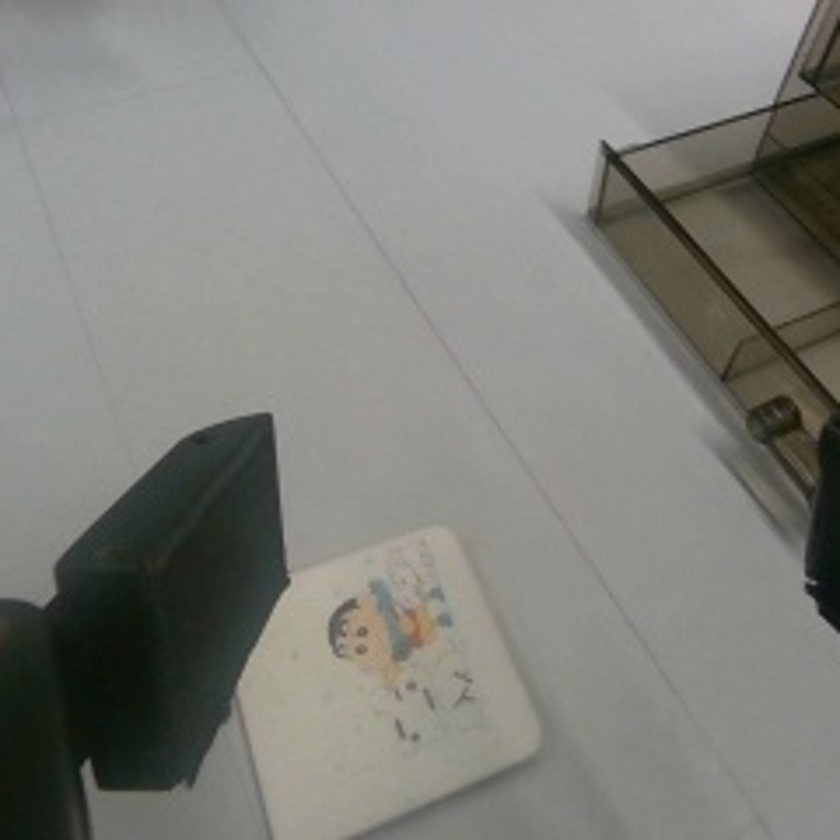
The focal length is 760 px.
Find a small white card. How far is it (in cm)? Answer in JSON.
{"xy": [390, 677], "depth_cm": 16.3}
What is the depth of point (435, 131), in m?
0.282
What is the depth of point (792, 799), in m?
0.159
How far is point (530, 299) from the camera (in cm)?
23.7
